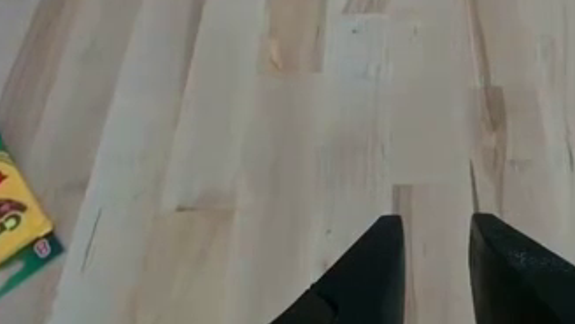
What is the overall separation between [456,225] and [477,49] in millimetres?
120

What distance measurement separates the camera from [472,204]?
294mm

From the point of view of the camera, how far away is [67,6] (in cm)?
43.7

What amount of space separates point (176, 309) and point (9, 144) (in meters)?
0.162

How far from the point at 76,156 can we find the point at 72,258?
66 millimetres

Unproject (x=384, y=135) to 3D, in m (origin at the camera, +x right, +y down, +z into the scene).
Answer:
(0.057, -0.015, 0.327)

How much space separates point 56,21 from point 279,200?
22.4cm

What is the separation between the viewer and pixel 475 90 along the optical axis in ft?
1.075

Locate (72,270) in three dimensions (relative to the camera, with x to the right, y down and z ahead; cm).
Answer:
(-11.1, 5.8, 32.9)

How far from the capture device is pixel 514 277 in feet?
0.259

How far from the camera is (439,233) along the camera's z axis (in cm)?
29.1

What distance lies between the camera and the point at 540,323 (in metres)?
0.070

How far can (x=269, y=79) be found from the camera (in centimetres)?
36.5

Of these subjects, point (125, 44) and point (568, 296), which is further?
point (125, 44)

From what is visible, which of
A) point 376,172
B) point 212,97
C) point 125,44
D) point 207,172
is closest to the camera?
point 376,172

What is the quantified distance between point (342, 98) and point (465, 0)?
0.360 feet

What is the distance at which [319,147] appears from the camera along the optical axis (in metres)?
0.333

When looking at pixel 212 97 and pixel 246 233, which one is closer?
pixel 246 233

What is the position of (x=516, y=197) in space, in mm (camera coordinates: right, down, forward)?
(122, 19, 290)

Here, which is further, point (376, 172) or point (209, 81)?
point (209, 81)

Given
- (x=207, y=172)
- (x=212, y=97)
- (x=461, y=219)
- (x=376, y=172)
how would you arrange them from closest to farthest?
(x=461, y=219), (x=376, y=172), (x=207, y=172), (x=212, y=97)

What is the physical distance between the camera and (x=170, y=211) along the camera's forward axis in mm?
334

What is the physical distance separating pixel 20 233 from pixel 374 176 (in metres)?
0.194
